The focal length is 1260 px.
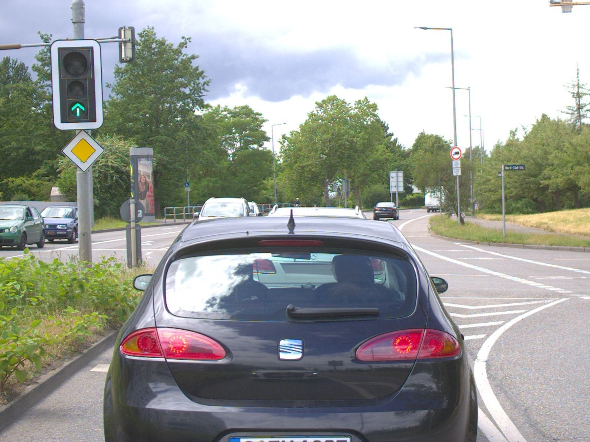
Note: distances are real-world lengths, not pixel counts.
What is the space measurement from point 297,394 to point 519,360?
25.3ft

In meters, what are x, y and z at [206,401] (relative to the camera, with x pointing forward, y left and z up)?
(5.28, 0.37, -0.75)

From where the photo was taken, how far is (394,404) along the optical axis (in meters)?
5.27

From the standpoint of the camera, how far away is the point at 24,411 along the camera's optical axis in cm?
876

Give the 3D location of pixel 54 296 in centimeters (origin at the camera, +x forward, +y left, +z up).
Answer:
(1376, 262, -82)

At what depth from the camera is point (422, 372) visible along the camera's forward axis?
5.34m

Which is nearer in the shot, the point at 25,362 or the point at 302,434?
the point at 302,434

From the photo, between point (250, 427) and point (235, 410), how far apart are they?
11cm

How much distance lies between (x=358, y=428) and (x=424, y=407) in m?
0.34

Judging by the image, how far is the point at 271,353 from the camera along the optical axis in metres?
5.31

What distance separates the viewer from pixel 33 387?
31.1ft

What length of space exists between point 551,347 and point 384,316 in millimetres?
8364

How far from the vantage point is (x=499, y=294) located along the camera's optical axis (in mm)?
21245

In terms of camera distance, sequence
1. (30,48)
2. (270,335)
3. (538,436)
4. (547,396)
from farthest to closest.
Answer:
(30,48)
(547,396)
(538,436)
(270,335)

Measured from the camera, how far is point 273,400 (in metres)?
5.23

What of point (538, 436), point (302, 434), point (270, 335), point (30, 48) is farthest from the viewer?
point (30, 48)

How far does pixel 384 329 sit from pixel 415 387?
0.28m

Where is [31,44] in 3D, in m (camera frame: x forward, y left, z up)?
(34.20, 7.13, 4.75)

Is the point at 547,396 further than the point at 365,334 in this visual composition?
Yes

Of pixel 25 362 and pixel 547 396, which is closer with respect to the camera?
pixel 25 362

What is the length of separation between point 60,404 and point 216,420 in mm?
4561

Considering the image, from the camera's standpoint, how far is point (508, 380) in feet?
36.4

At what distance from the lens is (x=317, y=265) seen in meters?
5.51
